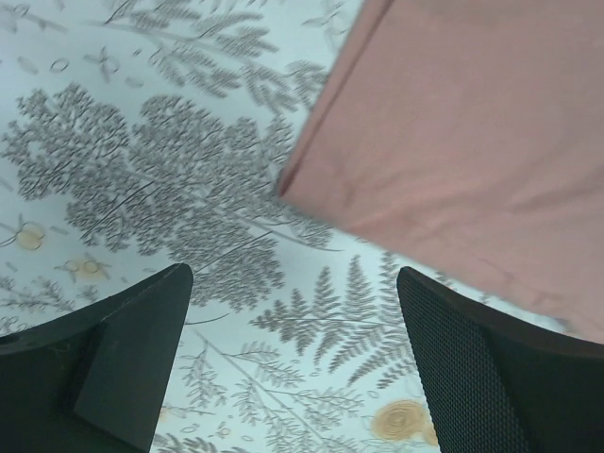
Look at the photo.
**Is the pointing axis of your fingers within 5 centimetres of the pink fabric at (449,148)?
(1) No
(2) Yes**
1

**How far must you still advance to be level with the pink fabric?
(1) 3.8 centimetres
(2) 6.8 centimetres
(3) 2.1 centimetres**
2

